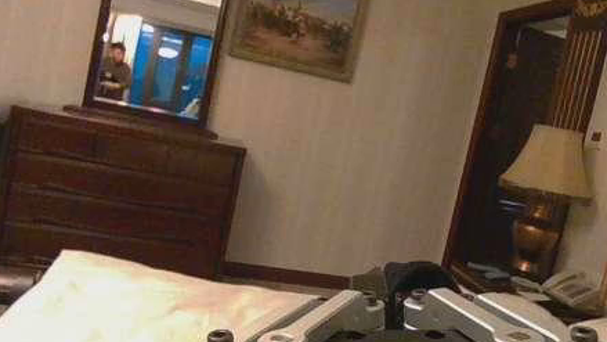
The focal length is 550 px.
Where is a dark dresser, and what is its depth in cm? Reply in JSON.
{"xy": [136, 191], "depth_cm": 276.8}
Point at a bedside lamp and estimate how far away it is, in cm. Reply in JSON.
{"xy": [548, 168], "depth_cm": 240.8}
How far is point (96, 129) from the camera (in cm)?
267.9
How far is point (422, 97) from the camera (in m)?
3.632
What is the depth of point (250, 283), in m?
3.386
